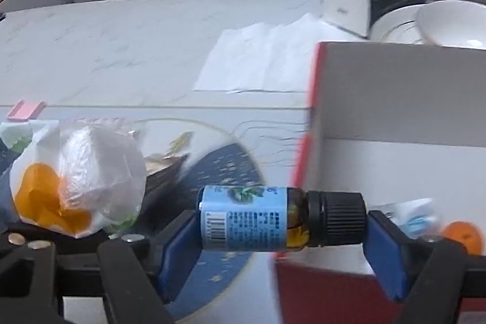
The answer for where the blue label is vertically in the image relative to the tissue box at 353,5 is down.
For the blue label to get to the tissue box at 353,5, it must be dragged across the image to the right.
Centring the bowl at 455,23 horizontally in the photo means moving it to the left.
